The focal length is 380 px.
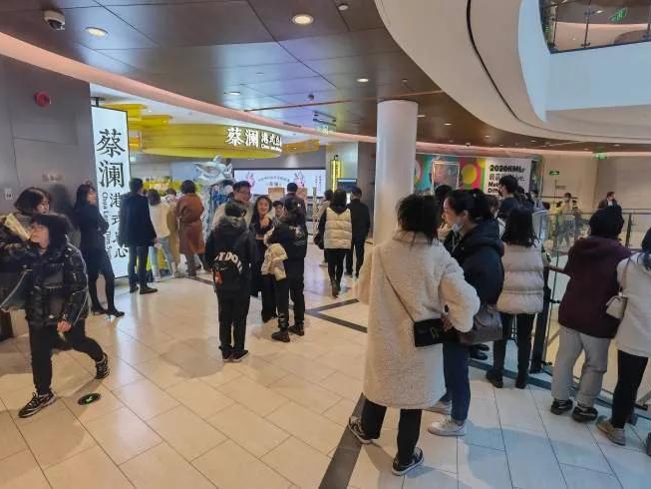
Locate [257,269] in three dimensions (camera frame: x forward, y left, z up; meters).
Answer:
(4.17, 0.74, -0.28)

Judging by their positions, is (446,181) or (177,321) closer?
(177,321)

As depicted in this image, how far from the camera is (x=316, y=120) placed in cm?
747

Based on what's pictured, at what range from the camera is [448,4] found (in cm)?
248

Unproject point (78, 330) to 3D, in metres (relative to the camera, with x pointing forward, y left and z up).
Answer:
(2.78, 1.80, -0.63)

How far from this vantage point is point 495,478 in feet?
6.78

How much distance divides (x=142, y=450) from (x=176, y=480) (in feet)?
1.22

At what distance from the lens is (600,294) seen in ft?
7.55

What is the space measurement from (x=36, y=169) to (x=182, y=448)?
339 centimetres

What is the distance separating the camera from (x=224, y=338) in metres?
3.37

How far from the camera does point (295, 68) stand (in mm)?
4217

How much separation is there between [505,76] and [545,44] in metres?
2.00

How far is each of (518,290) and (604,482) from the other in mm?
1178

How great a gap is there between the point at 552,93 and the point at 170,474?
6.68 m

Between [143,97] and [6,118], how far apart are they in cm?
268

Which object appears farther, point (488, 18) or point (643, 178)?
point (643, 178)

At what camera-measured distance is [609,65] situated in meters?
5.49

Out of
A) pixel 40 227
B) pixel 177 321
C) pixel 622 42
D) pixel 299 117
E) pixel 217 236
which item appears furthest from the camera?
pixel 299 117

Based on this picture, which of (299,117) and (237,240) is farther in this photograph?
(299,117)

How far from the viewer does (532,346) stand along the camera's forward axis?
3369mm

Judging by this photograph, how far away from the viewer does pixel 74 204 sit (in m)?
4.37

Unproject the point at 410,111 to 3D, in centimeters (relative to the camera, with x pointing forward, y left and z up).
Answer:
(571, -128, 200)

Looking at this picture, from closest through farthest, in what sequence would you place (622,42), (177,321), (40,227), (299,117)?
(40,227) < (177,321) < (622,42) < (299,117)
